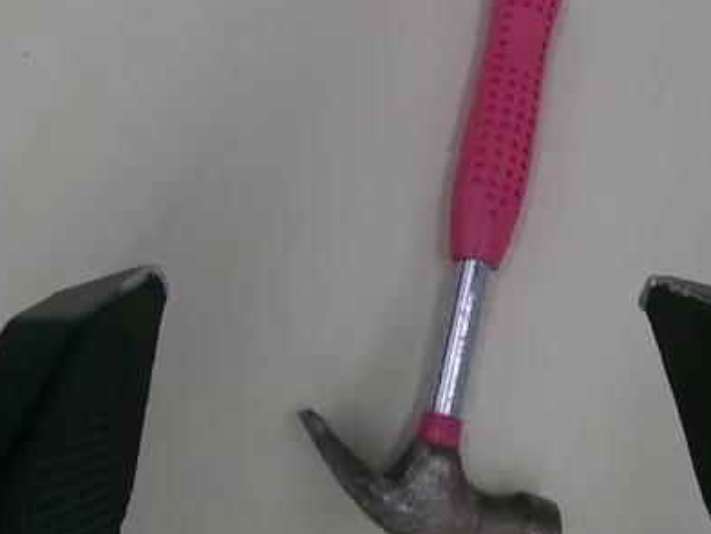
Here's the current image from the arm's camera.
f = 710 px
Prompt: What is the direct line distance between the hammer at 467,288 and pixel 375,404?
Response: 0.04 meters or so.

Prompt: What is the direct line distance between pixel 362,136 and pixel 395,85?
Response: 0.02 meters or so.

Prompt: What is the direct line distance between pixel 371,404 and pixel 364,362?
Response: 0.01 meters or so.

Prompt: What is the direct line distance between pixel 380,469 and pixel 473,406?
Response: 0.03 meters or so.

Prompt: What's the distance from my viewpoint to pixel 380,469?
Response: It's about 0.19 meters away.

